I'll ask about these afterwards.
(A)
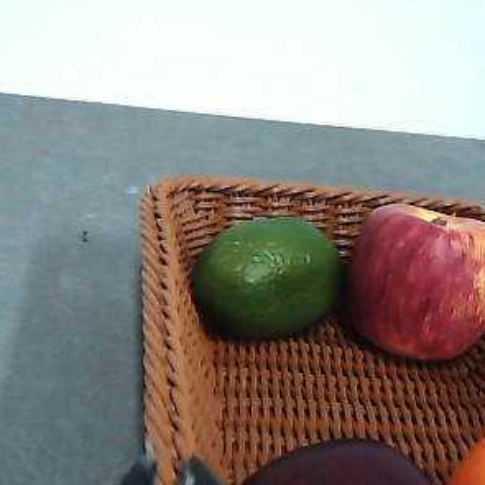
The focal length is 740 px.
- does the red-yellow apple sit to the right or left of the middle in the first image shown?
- right
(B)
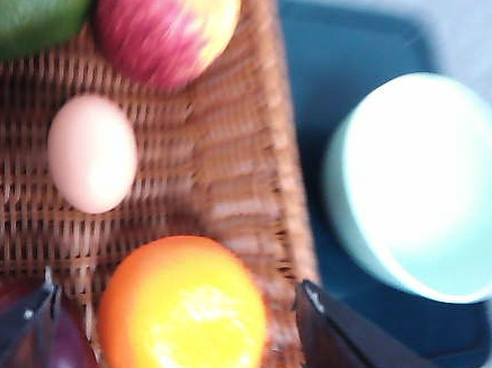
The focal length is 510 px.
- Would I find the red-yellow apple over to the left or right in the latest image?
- left
